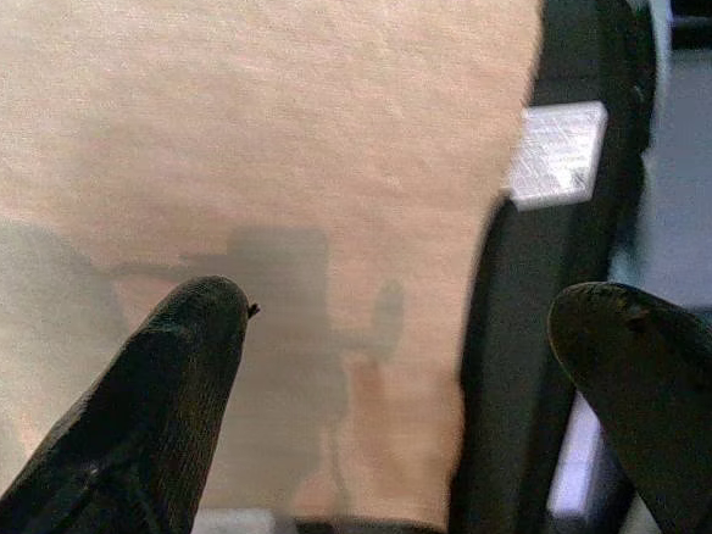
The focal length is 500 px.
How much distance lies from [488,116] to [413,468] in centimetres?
21.2

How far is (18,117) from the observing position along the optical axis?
7.18 inches

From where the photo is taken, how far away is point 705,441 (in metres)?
0.07

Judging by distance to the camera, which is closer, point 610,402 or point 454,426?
point 610,402

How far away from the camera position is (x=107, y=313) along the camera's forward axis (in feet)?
0.73

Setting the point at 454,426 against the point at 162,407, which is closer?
the point at 162,407

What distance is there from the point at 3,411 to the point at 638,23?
34.2cm

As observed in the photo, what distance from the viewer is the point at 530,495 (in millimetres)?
307

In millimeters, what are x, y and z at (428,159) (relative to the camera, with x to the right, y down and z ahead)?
(31, -45, 207)

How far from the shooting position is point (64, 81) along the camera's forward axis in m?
0.18

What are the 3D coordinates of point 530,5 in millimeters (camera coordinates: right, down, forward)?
(66, -99, 185)

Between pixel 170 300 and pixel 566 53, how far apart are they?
18.7cm

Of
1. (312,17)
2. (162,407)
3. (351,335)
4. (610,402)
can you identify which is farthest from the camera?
(351,335)

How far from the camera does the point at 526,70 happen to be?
19.7 centimetres

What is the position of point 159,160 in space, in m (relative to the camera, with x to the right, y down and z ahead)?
(-0.077, -0.042, 0.195)

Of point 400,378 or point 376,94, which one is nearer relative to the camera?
point 376,94

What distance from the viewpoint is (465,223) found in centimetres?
22.8

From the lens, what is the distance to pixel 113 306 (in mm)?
223

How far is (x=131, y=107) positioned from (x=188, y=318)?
14.1 cm

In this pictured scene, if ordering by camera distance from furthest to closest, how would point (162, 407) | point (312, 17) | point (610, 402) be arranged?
point (312, 17)
point (610, 402)
point (162, 407)

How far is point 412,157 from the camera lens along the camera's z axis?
0.677 feet

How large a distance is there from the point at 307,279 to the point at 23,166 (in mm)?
121

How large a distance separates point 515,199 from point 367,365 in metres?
0.11
